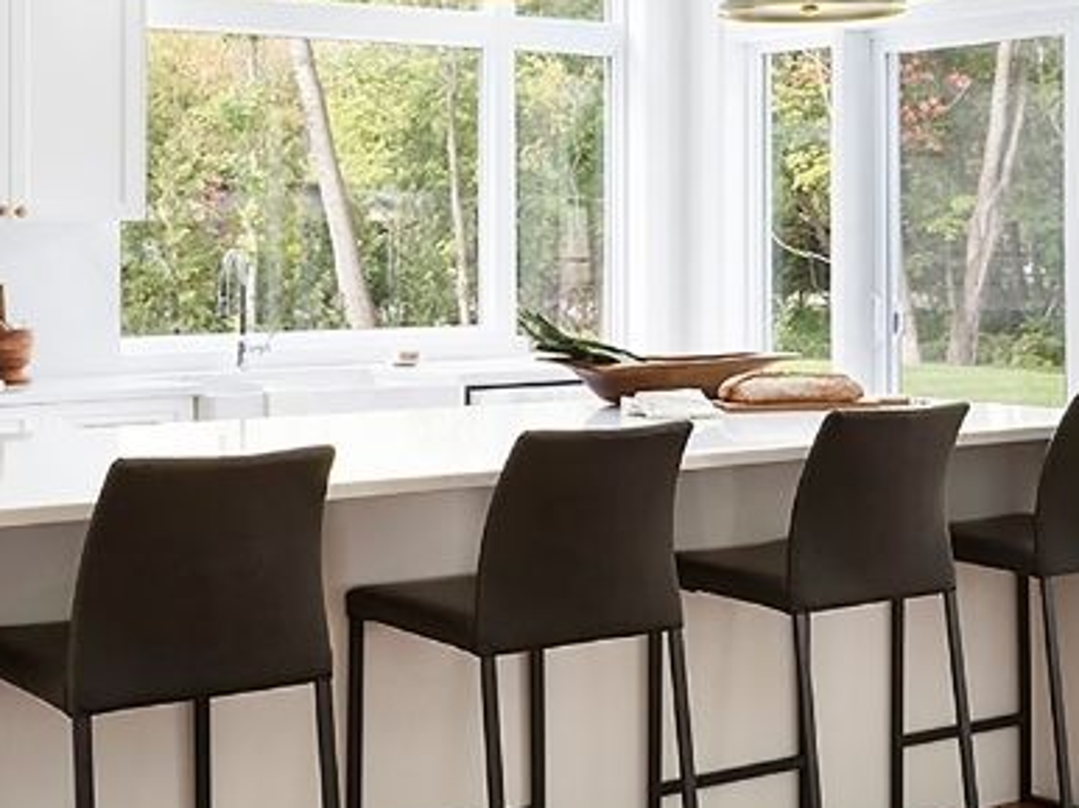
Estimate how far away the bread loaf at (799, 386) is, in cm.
476.6
